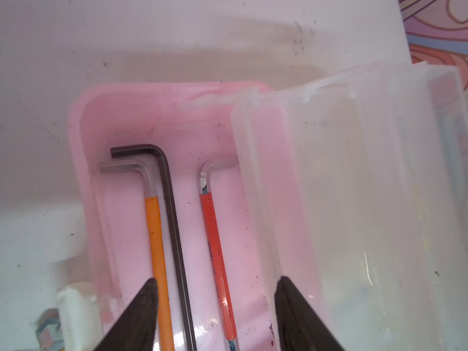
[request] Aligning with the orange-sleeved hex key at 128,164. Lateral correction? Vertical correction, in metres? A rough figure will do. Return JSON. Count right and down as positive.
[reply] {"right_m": -0.07, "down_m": 0.00}
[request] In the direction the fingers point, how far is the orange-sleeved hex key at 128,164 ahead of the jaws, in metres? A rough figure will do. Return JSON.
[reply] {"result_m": 0.11}
